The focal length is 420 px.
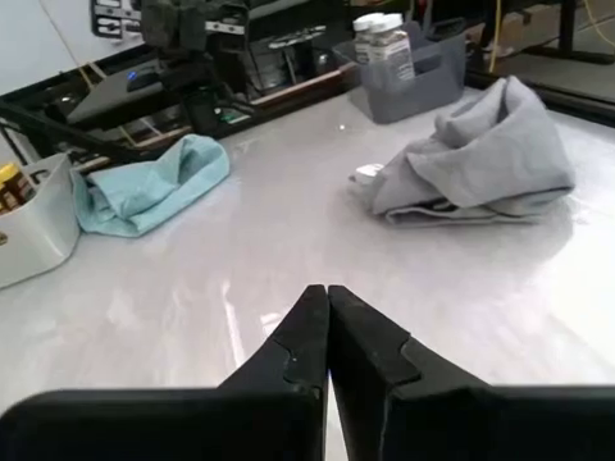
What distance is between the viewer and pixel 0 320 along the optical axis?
407mm

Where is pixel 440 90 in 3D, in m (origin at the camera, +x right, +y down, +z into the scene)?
(0.172, -0.182, 0.544)

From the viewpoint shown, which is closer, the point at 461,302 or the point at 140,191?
the point at 461,302

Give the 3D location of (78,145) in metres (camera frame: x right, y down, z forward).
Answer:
(-0.372, -0.138, 0.655)

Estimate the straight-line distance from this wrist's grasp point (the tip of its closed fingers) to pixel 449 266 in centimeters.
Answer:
21.8

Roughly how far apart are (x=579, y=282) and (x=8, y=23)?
368.6cm

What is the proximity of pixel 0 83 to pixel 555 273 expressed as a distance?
3.746 m

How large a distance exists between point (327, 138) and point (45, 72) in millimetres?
3338

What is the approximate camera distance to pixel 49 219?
46.6cm

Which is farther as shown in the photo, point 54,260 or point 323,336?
point 54,260

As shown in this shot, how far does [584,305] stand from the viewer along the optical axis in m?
0.249

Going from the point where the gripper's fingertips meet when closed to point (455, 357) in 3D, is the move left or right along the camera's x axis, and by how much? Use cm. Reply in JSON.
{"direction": "right", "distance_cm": 7.9}

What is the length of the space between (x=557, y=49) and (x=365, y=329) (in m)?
3.924

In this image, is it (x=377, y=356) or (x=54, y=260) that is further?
(x=54, y=260)

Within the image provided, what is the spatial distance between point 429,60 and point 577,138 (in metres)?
0.201

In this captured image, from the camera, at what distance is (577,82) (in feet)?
8.832

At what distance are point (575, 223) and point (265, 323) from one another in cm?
23.8

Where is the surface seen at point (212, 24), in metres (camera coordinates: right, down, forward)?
(-0.119, -0.257, 0.511)

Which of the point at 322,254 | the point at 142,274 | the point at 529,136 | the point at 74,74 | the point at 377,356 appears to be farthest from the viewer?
the point at 74,74

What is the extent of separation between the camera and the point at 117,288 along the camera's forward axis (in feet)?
1.314

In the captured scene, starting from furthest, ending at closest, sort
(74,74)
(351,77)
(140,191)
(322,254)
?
(74,74) → (351,77) → (140,191) → (322,254)

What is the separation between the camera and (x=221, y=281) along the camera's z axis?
14.36 inches

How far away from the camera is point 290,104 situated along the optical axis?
733 millimetres

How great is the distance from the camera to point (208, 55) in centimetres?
65.0

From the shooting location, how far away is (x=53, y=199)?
1.617ft

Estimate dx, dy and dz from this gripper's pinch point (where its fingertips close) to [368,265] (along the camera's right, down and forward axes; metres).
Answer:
(0.042, 0.009, 0.220)

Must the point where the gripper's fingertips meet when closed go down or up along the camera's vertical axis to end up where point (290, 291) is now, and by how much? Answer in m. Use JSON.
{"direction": "down", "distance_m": 0.029}
